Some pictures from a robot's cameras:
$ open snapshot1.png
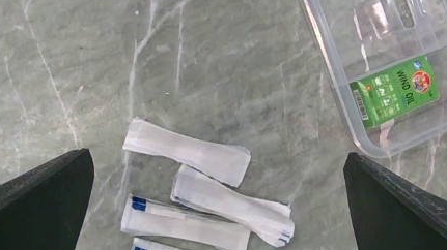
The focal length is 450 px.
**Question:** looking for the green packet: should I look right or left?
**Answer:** Right.

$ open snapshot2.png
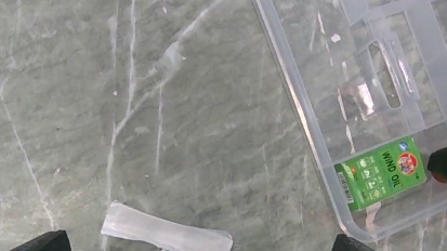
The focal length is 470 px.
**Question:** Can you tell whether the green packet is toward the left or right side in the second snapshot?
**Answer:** Right.

